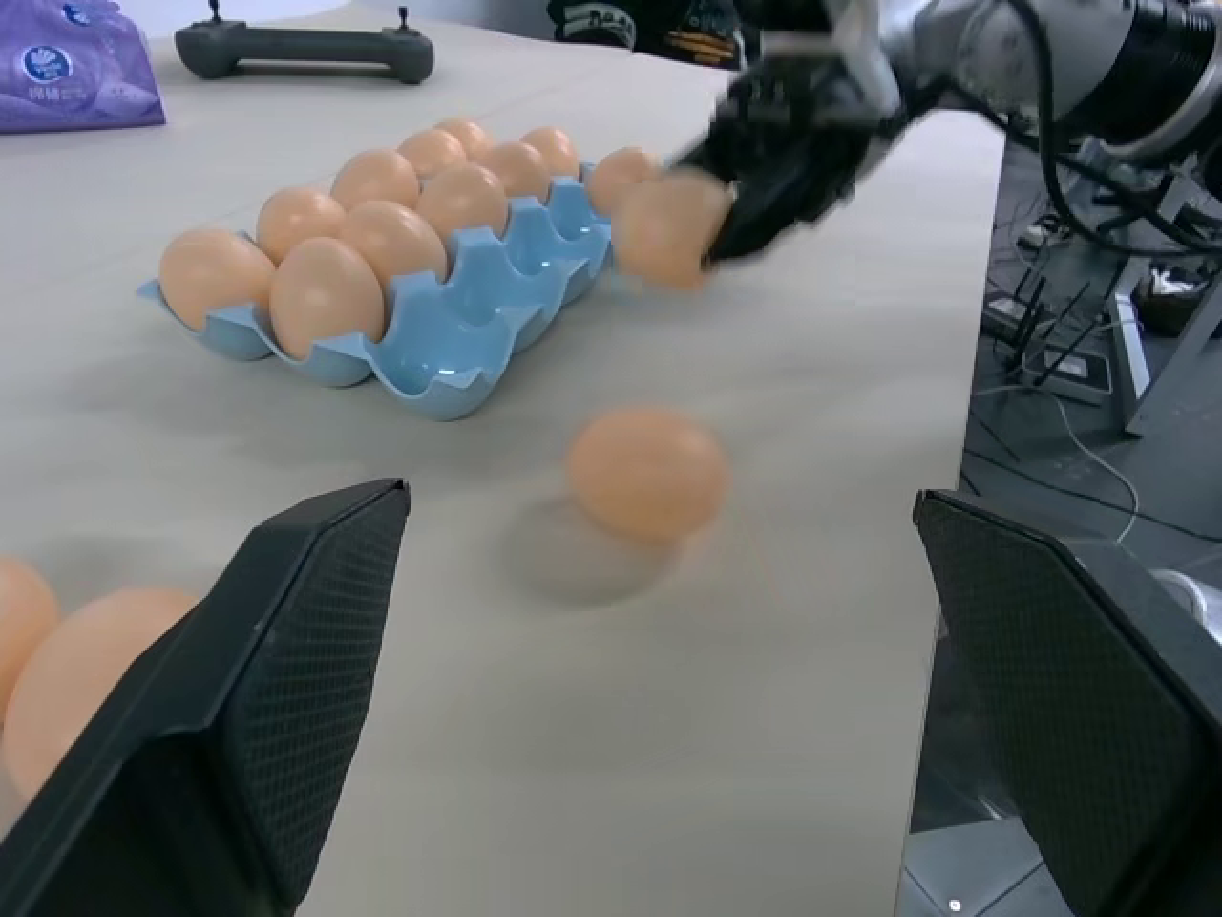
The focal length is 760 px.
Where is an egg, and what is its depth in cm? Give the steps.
Location: (214, 268)
Opposite edges: (161, 291), (266, 256)
Size in the image = √((266 - 161)² + (291 - 256)²) = 111 px
Actual size ≈ 3.8 cm
Distance = focal length × actual size / size in the image = 760 × 3.8 / 111 = 26.0 cm
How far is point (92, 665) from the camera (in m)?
0.147
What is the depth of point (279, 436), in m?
0.260
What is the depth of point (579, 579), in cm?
21.5
